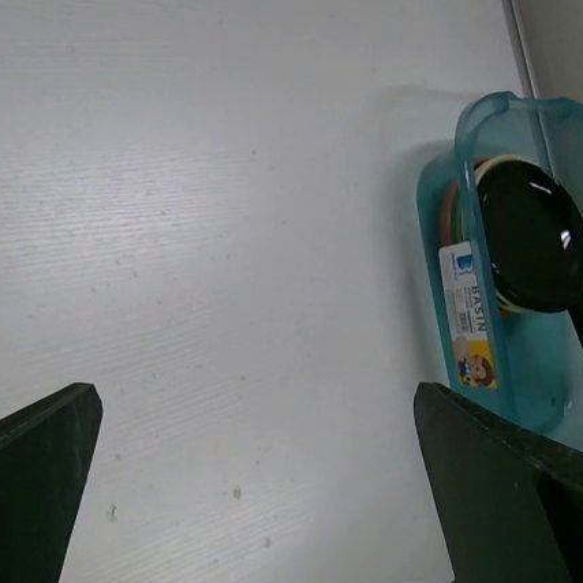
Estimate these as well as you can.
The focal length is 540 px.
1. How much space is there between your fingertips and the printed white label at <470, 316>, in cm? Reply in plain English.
The Euclidean distance from the gripper fingertips to the printed white label at <470, 316> is 34.4 cm.
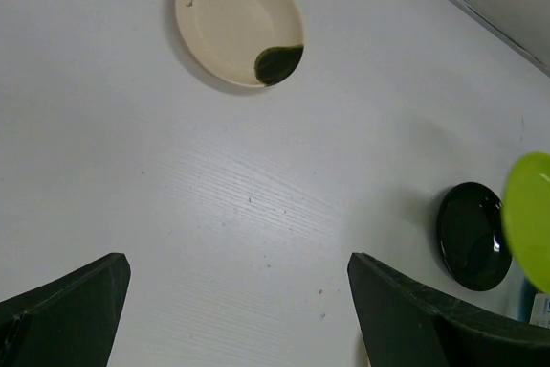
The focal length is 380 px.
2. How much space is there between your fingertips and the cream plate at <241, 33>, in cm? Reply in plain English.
The Euclidean distance from the gripper fingertips to the cream plate at <241, 33> is 34.6 cm.
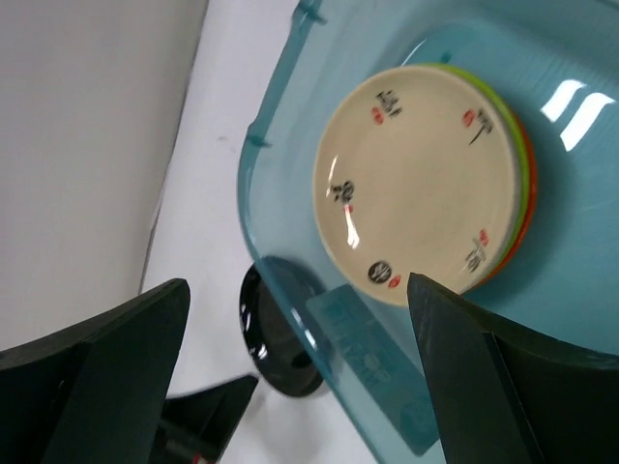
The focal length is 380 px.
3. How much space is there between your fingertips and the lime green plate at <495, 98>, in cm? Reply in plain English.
The Euclidean distance from the gripper fingertips to the lime green plate at <495, 98> is 14.6 cm.
